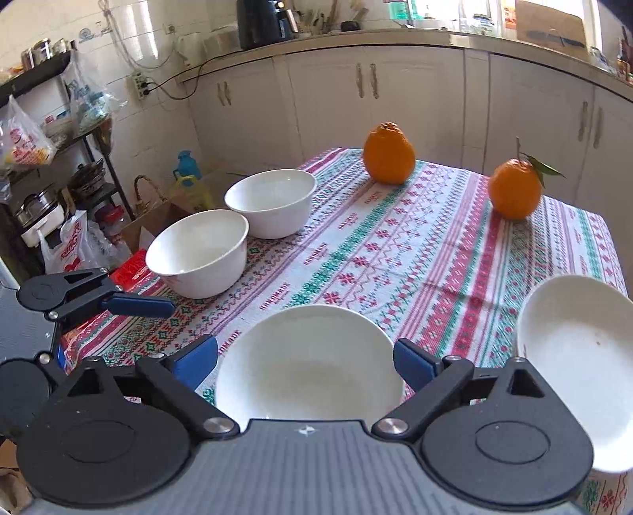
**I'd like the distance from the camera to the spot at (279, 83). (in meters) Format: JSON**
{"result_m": 1.145}

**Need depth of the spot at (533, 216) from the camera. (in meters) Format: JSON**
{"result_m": 0.330}

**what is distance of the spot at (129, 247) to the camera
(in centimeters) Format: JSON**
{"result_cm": 96.5}

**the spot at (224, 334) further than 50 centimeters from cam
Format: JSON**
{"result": false}

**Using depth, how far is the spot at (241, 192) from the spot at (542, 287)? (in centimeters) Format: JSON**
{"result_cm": 34.8}

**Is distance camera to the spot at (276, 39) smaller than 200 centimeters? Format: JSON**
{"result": true}

